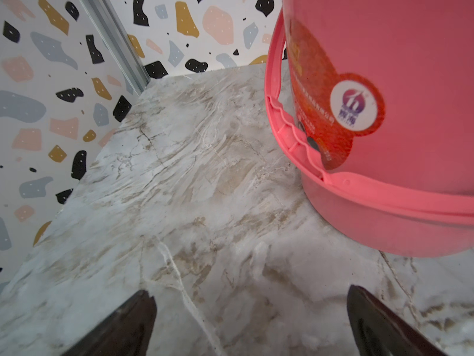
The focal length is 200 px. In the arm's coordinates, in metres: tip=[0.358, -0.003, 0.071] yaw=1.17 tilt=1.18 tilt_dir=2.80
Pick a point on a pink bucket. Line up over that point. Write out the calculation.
Pink bucket: pixel (433, 186)
Going straight down, the gripper lands at: (264, 320)
Error right in the picture ≈ 0.080 m
Error up in the picture ≈ 0.029 m
Picture right, in the arm's axes = (cos(yaw), sin(yaw)) = (cos(1.17), sin(1.17)) = (0.390, 0.921)
Picture up, in the arm's axes = (-sin(yaw), cos(yaw)) = (-0.921, 0.390)
Move = error right × picture right + error up × picture up = 0.080 × (0.390, 0.921) + 0.029 × (-0.921, 0.390) = (0.004, 0.085) m
New position = tip + move = (0.358, -0.003) + (0.004, 0.085) = (0.362, 0.082) m
Length of the move = √(0.004² + 0.085²) = 0.085 m
Already lined up (within 0.02 m)? 0.085 ≥ 0.02, so no
